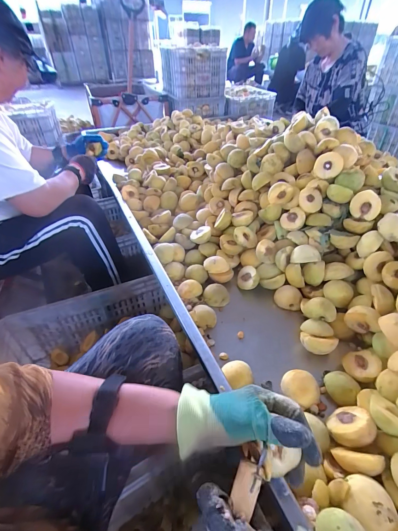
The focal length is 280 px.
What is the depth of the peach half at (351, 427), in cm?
40.0
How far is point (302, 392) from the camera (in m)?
0.438
